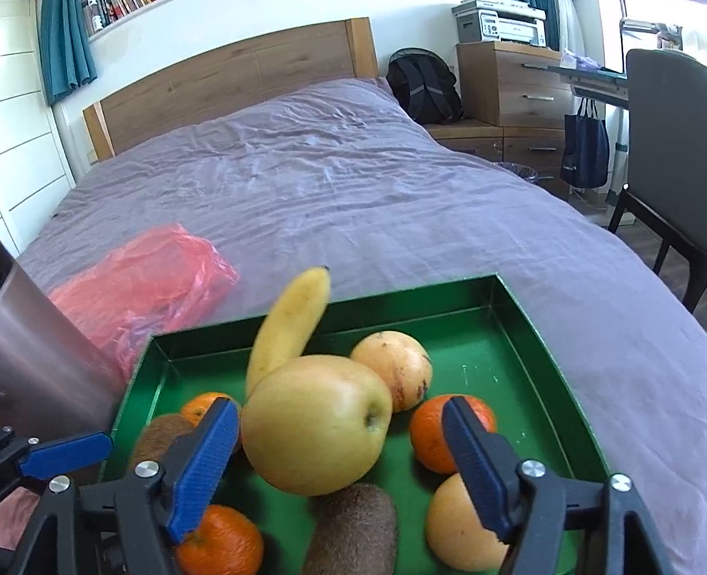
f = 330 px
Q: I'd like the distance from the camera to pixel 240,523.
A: The camera is 4.9 in from pixel 240,523.
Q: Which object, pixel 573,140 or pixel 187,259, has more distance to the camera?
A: Pixel 573,140, I'd say.
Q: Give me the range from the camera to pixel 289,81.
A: 53.1 in.
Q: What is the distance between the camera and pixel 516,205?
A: Its depth is about 15.8 in.
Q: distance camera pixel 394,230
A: Roughly 14.5 in.
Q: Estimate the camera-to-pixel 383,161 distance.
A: About 24.1 in from the camera.
